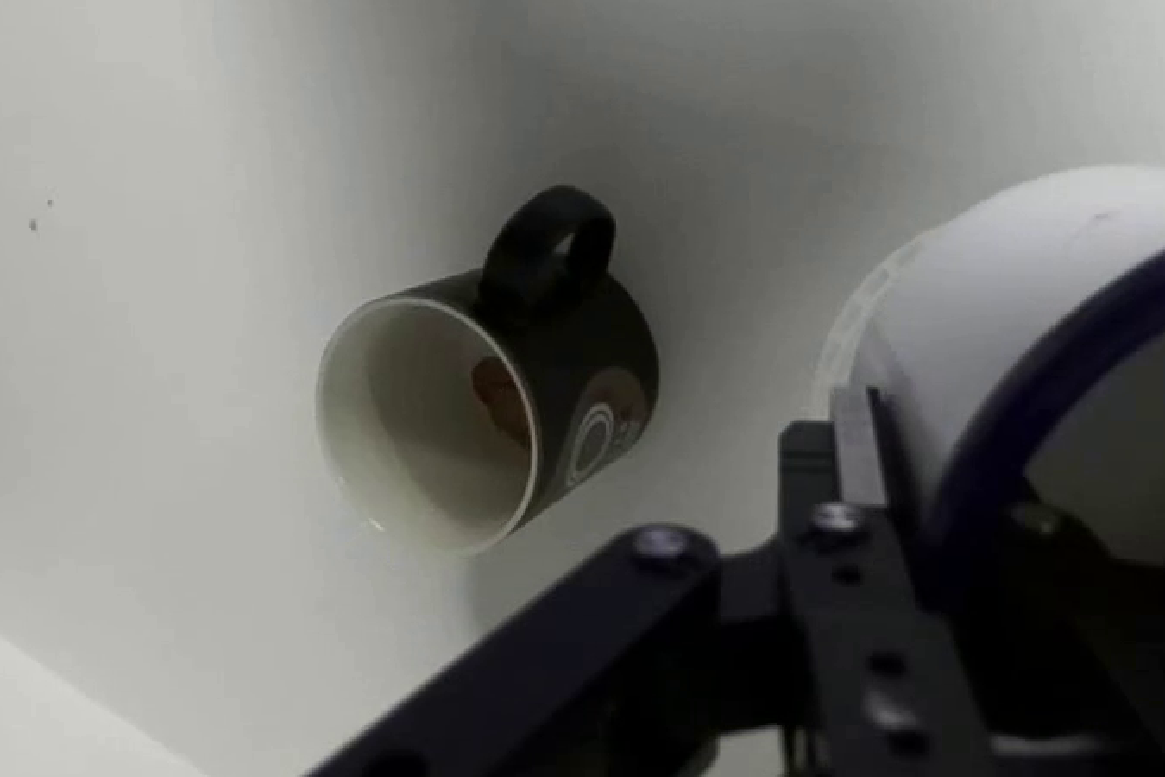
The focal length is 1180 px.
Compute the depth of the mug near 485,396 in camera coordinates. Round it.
around 0.47 metres
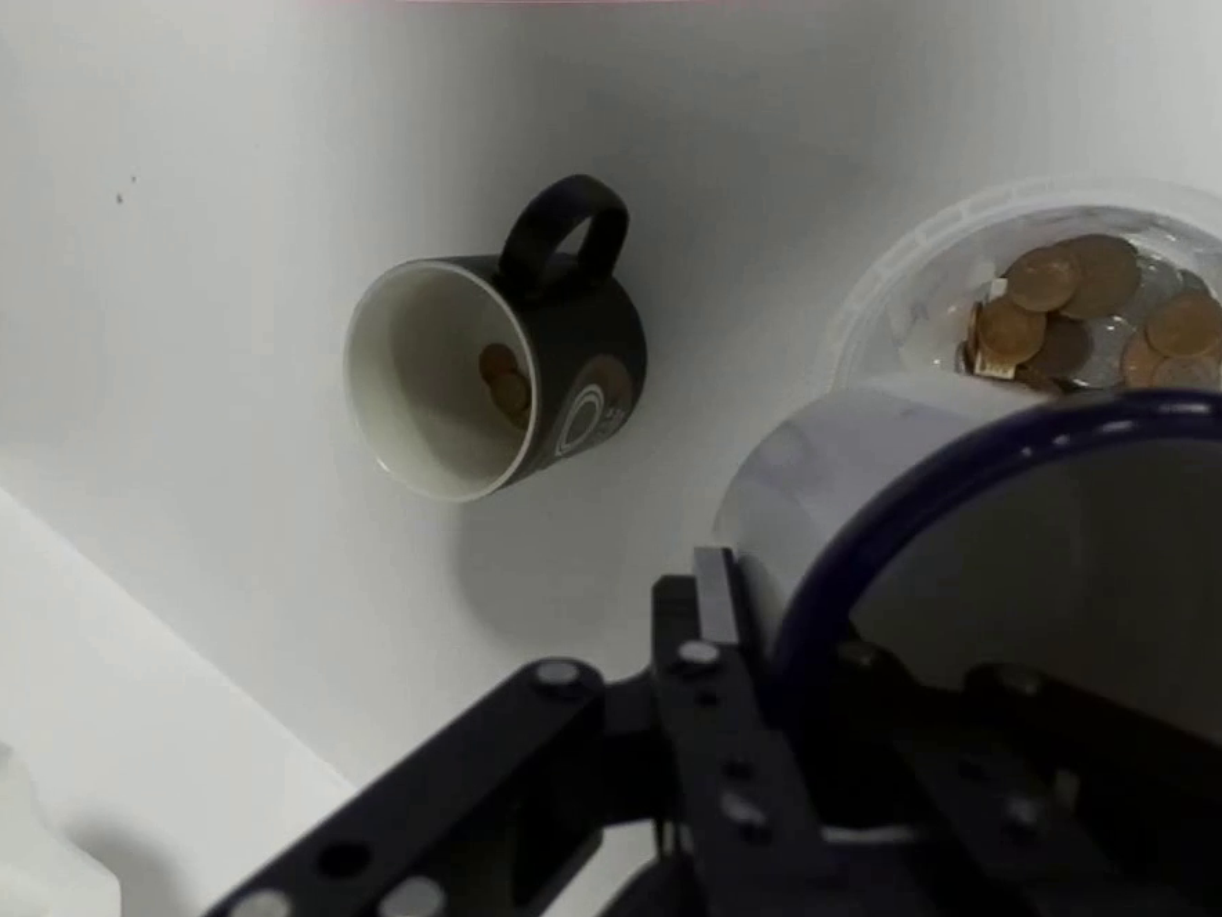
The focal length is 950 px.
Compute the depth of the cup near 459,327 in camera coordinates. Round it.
around 0.41 metres
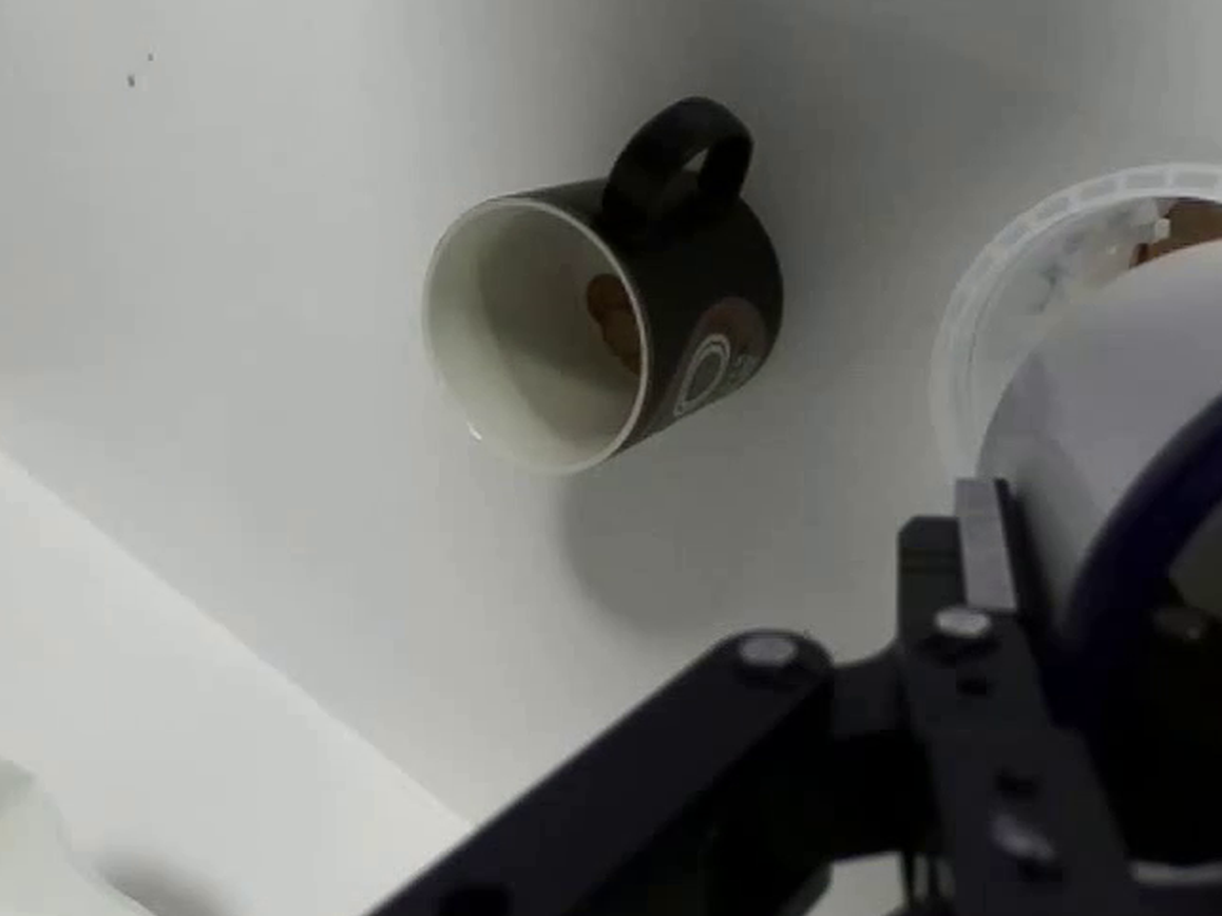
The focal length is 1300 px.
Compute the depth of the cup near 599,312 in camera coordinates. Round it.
around 0.49 metres
